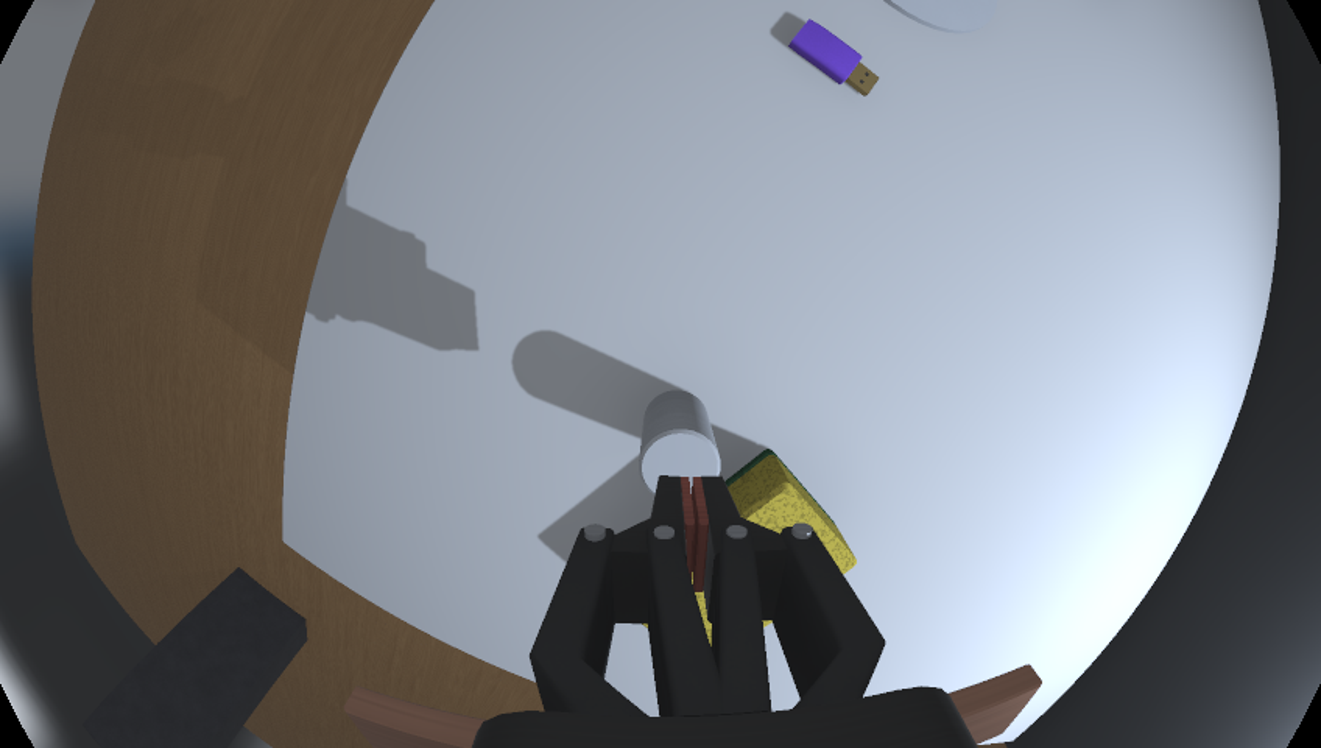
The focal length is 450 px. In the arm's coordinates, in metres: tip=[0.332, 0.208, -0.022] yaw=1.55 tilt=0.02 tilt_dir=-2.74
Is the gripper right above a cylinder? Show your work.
Cylinder: at (676, 440)
Spot straight below the gripper: (684, 465)
Offset right in the picture ≈ -0.003 m
Offset up in the picture ≈ 0.009 m
Picture right, in the arm's axes = (cos(yaw), sin(yaw)) = (cos(1.55), sin(1.55)) = (0.021, 1.000)
Picture up, in the arm's axes = (-sin(yaw), cos(yaw)) = (-1.000, 0.021)
Move = offset right × picture right + offset up × picture up = -0.003 × (0.021, 1.000) + 0.009 × (-1.000, 0.021) = (-0.009, -0.003) m
Target = tip + move = (0.332, 0.208) + (-0.009, -0.003) = (0.323, 0.205) m
Length of the move = √((-0.009)² + (-0.003)²) = 0.009 m
Lined up (within 0.02 m)? 0.009 < 0.02, so yes
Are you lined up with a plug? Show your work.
Plug: at (832, 56)
Spot straight below the gripper: (684, 465)
Offset right in the picture ≈ 0.064 m
Offset up in the picture ≈ 0.166 m
Picture right, in the arm's axes = (cos(yaw), sin(yaw)) = (cos(1.55), sin(1.55)) = (0.021, 1.000)
Picture up, in the arm's axes = (-sin(yaw), cos(yaw)) = (-1.000, 0.021)
Move = offset right × picture right + offset up × picture up = 0.064 × (0.021, 1.000) + 0.166 × (-1.000, 0.021) = (-0.165, 0.067) m
Target = tip + move = (0.332, 0.208) + (-0.165, 0.067) = (0.167, 0.275) m
Length of the move = √((-0.165)² + 0.067²) = 0.178 m
Lined up (within 0.02 m)? 0.178 ≥ 0.02, so no
